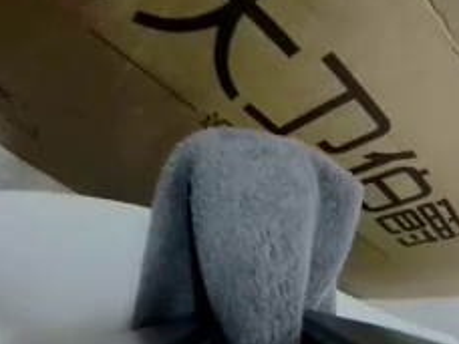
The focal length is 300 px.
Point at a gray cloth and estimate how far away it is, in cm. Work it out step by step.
Location: (252, 226)
Opposite edges: (149, 236), (335, 289)
Span in the image = √((335 − 149)² + (289 − 236)²) = 193 px
Actual span ≈ 6.8 cm
Depth = focal length × actual span / span in the image = 300 × 6.8 / 193 = 10.6 cm
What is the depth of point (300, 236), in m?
0.097
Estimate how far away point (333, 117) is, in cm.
19.6
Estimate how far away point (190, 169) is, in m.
0.106
